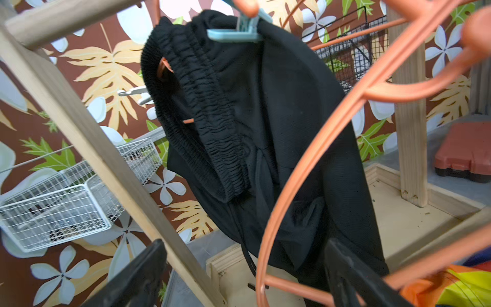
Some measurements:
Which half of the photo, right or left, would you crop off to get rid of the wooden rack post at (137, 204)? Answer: Left.
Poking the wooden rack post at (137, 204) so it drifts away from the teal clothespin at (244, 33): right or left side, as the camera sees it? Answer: Right.
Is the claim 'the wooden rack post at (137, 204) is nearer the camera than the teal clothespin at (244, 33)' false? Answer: Yes.
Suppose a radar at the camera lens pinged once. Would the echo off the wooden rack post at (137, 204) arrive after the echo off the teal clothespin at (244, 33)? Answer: Yes.
